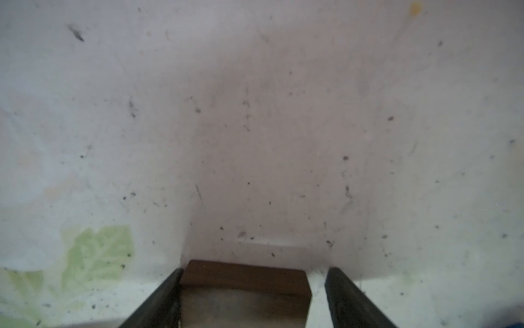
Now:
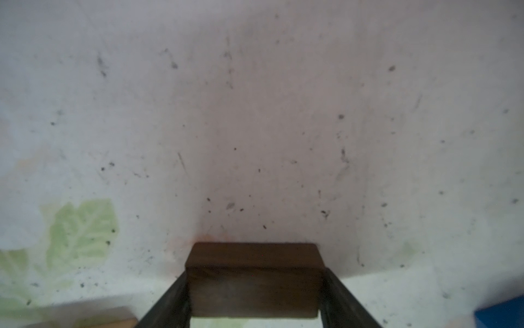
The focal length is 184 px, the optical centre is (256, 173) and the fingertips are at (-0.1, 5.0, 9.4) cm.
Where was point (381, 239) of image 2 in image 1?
[382, 268]
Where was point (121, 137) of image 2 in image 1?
[144, 170]
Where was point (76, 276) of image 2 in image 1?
[89, 297]
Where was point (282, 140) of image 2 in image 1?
[292, 177]
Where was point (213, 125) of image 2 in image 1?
[229, 162]
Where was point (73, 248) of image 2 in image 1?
[88, 271]
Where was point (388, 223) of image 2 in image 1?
[388, 254]
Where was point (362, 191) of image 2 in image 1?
[364, 224]
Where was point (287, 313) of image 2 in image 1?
out of view
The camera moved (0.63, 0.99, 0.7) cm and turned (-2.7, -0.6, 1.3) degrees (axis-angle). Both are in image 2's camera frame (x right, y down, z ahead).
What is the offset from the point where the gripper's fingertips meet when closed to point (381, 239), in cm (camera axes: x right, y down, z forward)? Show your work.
In image 1: (382, 268)
Lens distortion: small, but non-square pixels can throw off triangulation
Depth ≈ 8.9 cm
Right of the camera ≈ 6.1 cm
Down from the camera ≈ 3.0 cm
From the fingertips = (right, down, depth) - fingertips = (6.1, 3.0, 8.9) - (-0.1, 5.0, 9.4) = (6.2, -2.0, -0.5) cm
Is that point where the fingertips would close? no
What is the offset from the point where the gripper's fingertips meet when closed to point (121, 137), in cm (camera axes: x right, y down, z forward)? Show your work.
In image 1: (144, 170)
Lens distortion: small, but non-square pixels can throw off triangulation
Depth ≈ 7.6 cm
Right of the camera = (x - centre x) × depth / focal length = (121 - 256) × 7.6 / 184 = -5.6 cm
Down from the camera = (y - centre y) × depth / focal length = (137 - 173) × 7.6 / 184 = -1.5 cm
From the fingertips = (right, down, depth) - fingertips = (-5.6, -1.5, 7.6) - (-0.1, 5.0, 9.4) = (-5.5, -6.5, -1.8) cm
Is that point where the fingertips would close? no
